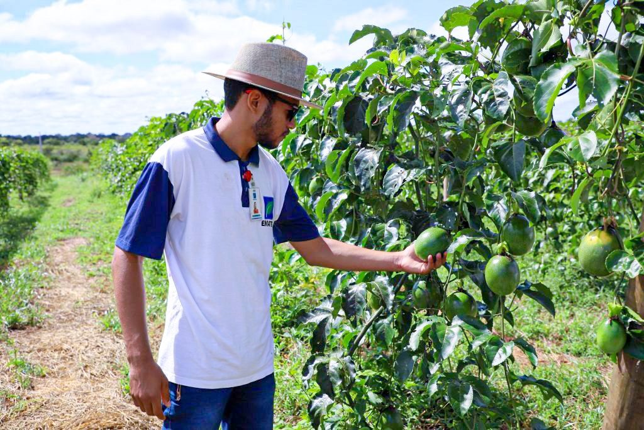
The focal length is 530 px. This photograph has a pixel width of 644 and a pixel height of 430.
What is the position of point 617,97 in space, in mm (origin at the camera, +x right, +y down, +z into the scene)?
(752, -297, 1357)

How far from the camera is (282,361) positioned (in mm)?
3490

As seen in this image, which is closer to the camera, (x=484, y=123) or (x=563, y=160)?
(x=563, y=160)

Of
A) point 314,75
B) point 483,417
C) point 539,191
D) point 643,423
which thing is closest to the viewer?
point 643,423

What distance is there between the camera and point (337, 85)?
5.99 ft

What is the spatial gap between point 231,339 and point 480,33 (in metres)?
1.15

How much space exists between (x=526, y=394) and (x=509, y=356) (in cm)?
170

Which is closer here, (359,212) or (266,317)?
(266,317)

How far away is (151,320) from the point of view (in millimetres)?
4574

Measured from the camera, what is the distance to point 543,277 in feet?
16.3

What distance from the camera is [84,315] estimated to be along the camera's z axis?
16.0 feet

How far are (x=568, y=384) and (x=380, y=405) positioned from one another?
1.50 meters

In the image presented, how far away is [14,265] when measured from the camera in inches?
258

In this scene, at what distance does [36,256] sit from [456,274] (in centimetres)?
662

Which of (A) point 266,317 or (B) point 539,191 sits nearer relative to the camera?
(A) point 266,317

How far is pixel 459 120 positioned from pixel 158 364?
107 centimetres

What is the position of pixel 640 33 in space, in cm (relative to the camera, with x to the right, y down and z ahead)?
(78, -45, 132)

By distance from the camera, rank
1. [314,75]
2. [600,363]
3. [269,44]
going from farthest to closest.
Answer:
[600,363]
[314,75]
[269,44]

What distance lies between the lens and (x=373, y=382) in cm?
209

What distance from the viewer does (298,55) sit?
1713 millimetres

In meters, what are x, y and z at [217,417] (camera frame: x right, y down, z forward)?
(-0.32, 0.62, 1.64)

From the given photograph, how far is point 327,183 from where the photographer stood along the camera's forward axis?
84.7 inches

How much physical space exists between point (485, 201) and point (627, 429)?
0.90m
